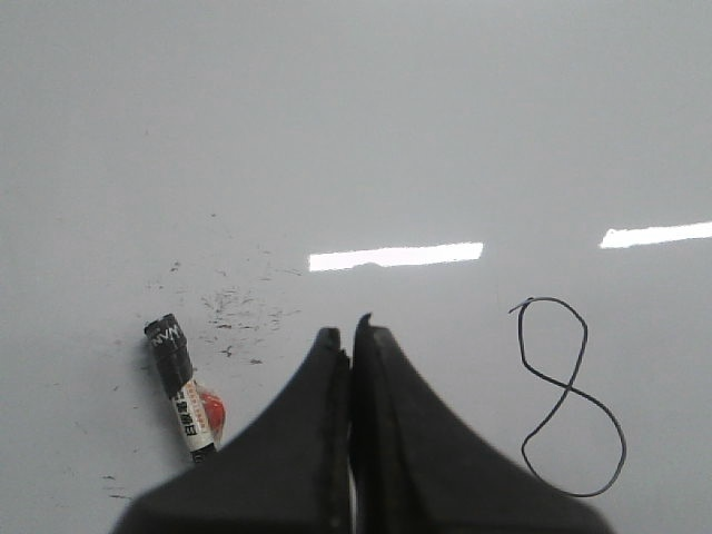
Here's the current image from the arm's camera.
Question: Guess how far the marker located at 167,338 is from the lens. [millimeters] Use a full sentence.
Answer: The marker located at 167,338 lies at roughly 325 millimeters from the camera.

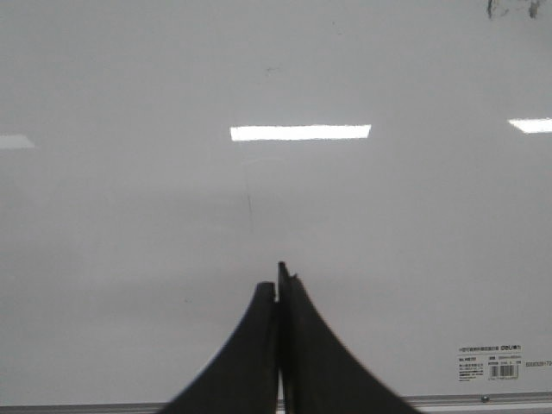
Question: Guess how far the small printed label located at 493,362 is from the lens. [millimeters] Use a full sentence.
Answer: The small printed label located at 493,362 lies at roughly 324 millimeters from the camera.

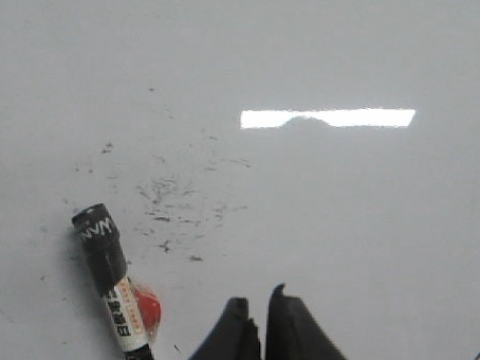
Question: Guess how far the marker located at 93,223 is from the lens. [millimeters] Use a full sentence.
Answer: The marker located at 93,223 lies at roughly 271 millimeters from the camera.

